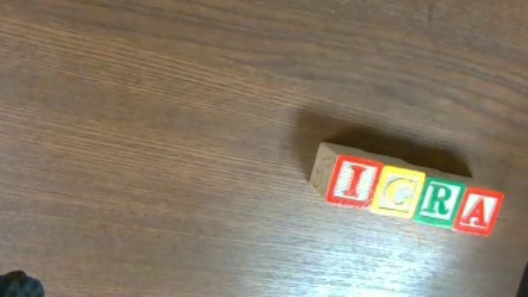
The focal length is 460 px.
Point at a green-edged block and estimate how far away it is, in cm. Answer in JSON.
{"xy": [443, 191], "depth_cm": 28.2}
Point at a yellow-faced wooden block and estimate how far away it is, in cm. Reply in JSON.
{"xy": [399, 184], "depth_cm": 27.3}
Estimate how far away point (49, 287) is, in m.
0.271
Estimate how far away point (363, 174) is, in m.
0.267
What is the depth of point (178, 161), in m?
0.271
